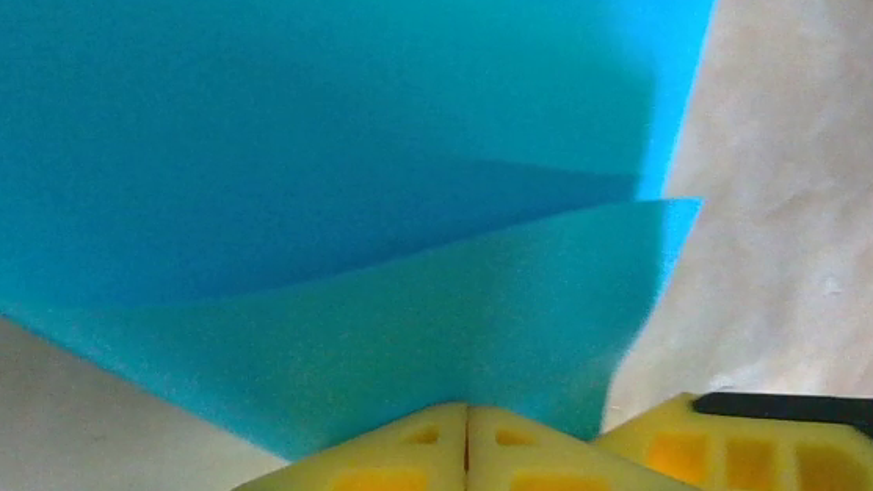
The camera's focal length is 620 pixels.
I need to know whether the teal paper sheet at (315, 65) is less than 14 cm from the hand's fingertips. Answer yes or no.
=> Yes
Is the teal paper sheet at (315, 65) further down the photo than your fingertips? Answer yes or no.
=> No
